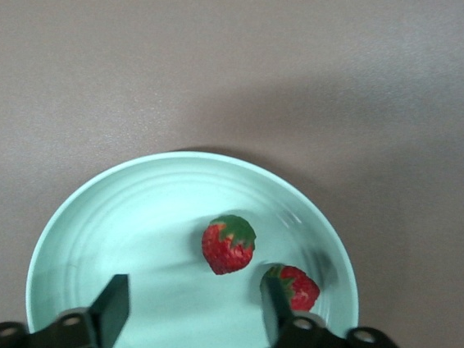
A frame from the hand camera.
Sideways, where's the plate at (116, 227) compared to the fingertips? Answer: left by 5.3cm
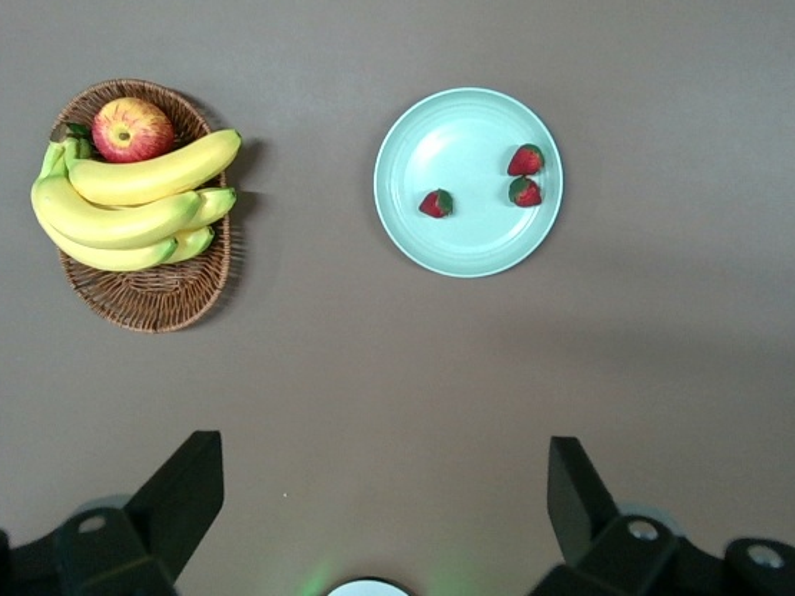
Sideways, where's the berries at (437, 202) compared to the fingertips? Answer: right by 2.7cm
